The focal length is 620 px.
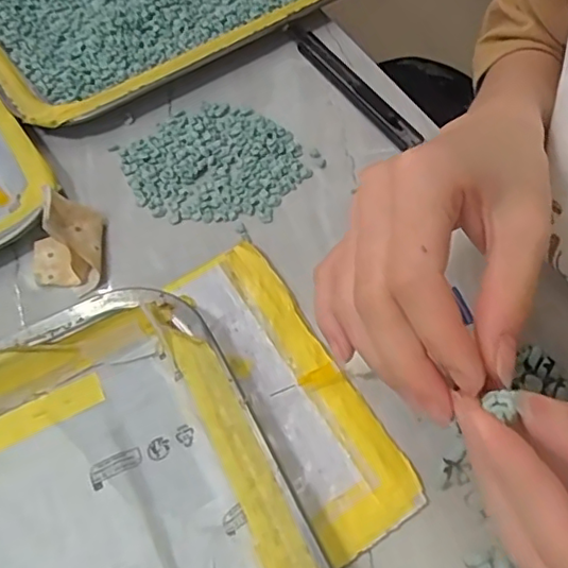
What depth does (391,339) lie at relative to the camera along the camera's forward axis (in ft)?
0.661

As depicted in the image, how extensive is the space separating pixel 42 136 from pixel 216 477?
238 mm

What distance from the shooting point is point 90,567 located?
26.6 cm

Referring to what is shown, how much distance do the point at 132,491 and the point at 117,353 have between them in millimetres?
63

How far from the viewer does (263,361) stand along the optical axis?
306 mm

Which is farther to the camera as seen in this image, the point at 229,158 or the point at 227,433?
the point at 229,158

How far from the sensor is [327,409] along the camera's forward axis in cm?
29.4

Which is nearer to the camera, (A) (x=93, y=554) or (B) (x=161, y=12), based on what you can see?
(A) (x=93, y=554)

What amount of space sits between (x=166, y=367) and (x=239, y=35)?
23.2 cm

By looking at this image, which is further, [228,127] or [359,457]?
[228,127]

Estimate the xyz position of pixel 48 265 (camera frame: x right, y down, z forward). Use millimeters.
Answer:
(-125, -11, 340)

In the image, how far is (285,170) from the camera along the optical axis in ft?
1.196

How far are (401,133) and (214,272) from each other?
0.143 m

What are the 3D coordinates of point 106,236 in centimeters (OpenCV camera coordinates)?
(-9.8, -2.7, 35.0)

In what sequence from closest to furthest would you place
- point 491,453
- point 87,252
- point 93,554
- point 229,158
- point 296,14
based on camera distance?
1. point 491,453
2. point 93,554
3. point 87,252
4. point 229,158
5. point 296,14

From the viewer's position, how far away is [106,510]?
276 millimetres

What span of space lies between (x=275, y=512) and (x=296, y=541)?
0.014 meters

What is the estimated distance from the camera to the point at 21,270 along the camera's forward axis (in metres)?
0.347

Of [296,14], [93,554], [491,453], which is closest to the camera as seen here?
[491,453]

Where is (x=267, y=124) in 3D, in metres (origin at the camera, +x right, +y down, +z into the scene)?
(-0.011, -0.101, 0.383)

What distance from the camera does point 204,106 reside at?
1.300ft

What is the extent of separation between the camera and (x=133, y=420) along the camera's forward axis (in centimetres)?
29.5

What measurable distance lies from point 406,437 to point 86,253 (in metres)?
0.184
